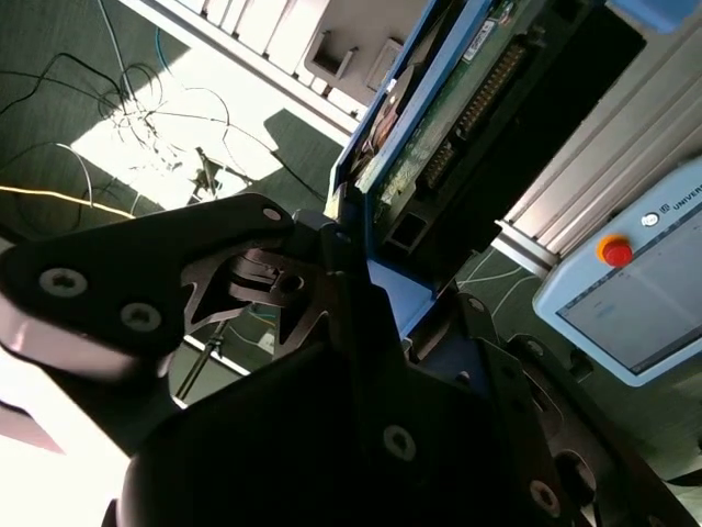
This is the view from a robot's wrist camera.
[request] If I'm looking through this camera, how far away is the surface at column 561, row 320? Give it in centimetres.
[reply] I'd estimate 57.5 centimetres.
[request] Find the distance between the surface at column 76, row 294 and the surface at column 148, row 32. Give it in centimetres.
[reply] Approximately 152.6 centimetres.
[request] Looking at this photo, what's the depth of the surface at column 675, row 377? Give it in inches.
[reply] Approximately 64.2 inches.
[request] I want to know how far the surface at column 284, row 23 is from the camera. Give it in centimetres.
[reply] 47.6 centimetres, roughly.
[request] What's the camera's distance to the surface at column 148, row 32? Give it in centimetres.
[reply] It's 130.0 centimetres away.
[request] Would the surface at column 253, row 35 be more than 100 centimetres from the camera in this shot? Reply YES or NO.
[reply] NO
